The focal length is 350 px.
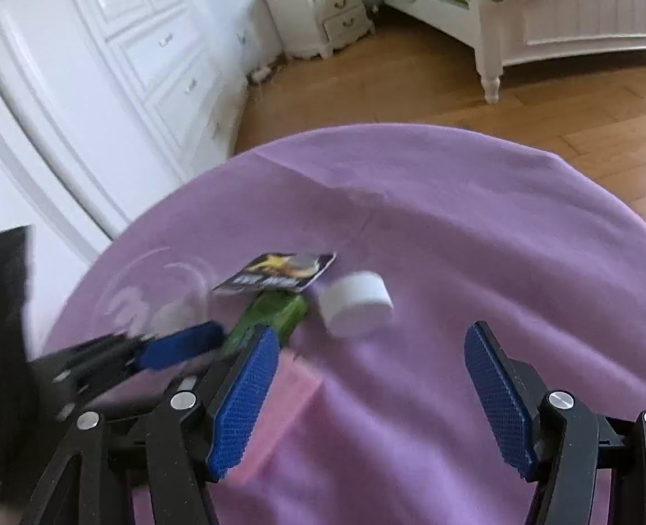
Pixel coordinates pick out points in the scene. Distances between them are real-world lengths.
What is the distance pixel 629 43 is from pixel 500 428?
76.59 inches

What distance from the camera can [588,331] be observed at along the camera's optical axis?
13.5 cm

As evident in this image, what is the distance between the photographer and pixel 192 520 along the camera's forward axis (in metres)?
0.045

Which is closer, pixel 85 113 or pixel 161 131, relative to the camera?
pixel 85 113

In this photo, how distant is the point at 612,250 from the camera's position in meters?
0.150

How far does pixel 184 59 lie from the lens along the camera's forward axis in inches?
45.53

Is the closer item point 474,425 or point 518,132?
point 474,425

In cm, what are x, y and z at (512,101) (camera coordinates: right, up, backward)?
(75.6, 65.5, -115.6)

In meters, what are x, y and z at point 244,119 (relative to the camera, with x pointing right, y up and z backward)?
(-0.461, 0.796, -1.821)

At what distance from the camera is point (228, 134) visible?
1509mm

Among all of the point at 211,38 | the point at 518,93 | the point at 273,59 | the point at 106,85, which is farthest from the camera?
the point at 273,59

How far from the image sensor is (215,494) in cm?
15.8

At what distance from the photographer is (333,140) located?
30.9 centimetres

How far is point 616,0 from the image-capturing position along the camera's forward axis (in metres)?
0.748

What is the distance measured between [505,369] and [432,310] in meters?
0.099

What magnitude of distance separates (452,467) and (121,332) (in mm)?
266

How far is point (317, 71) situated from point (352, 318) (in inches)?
84.62

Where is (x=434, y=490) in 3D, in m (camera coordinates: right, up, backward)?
(0.046, -0.103, -0.126)

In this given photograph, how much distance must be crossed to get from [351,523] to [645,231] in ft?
0.766

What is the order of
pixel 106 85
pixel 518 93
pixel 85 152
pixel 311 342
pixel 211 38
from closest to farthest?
pixel 311 342, pixel 85 152, pixel 106 85, pixel 518 93, pixel 211 38

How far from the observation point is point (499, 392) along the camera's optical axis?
8.0cm

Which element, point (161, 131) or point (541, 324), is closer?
point (541, 324)

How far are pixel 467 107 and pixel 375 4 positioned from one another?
160.2cm
